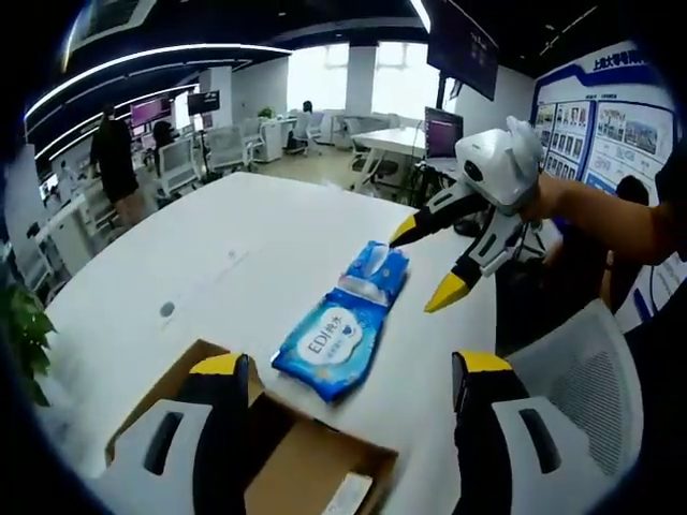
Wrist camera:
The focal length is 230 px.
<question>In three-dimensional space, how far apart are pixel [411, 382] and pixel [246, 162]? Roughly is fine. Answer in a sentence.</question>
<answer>The distance from pixel [411, 382] to pixel [246, 162] is 10ft.</answer>
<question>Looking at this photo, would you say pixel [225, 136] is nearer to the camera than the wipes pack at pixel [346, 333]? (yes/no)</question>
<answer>no</answer>
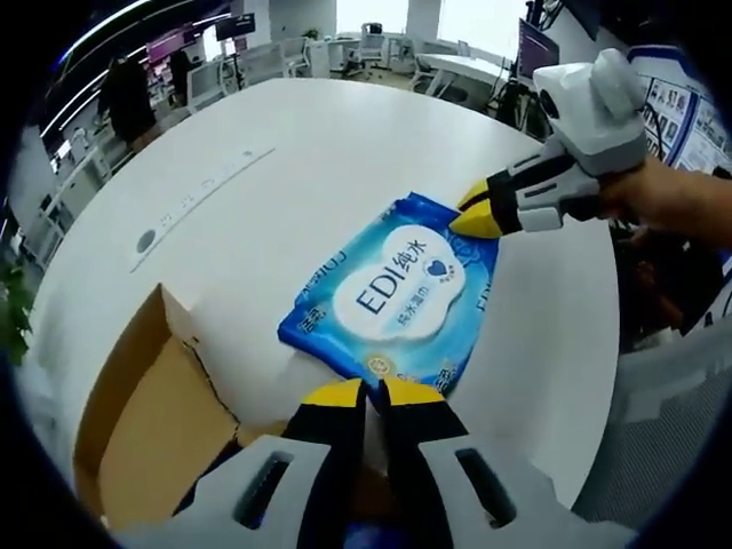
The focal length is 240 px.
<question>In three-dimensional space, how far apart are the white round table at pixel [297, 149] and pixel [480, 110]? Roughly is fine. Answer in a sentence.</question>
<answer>The distance from the white round table at pixel [297, 149] to pixel [480, 110] is 8ft.</answer>
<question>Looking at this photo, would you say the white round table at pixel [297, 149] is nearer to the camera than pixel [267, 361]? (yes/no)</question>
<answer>no</answer>
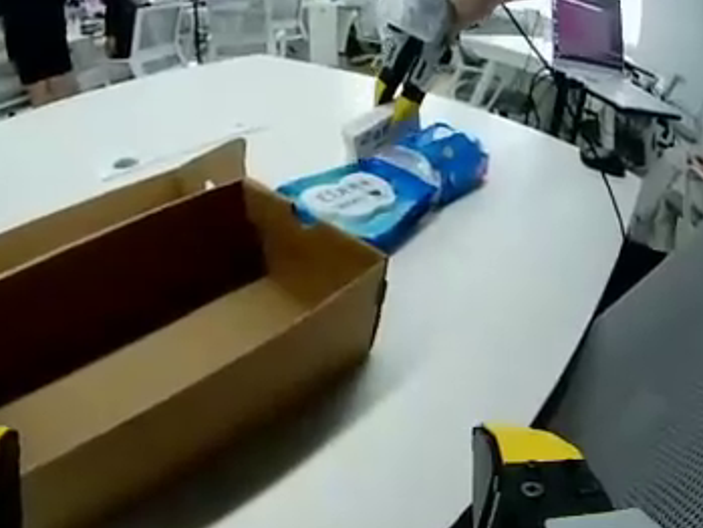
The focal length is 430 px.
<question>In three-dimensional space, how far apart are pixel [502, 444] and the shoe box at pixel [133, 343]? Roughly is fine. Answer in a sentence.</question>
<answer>The distance from pixel [502, 444] to the shoe box at pixel [133, 343] is 1ft.</answer>
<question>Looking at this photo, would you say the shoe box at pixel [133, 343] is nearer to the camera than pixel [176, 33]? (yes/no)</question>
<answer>yes</answer>
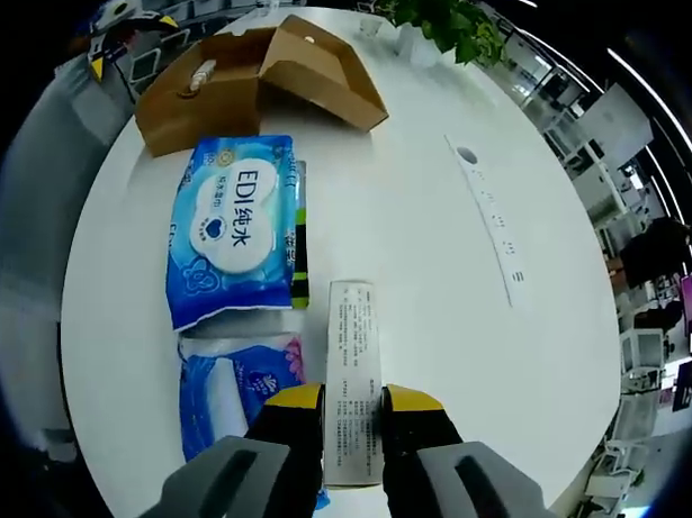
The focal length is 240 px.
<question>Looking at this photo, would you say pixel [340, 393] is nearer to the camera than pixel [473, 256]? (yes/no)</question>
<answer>yes</answer>
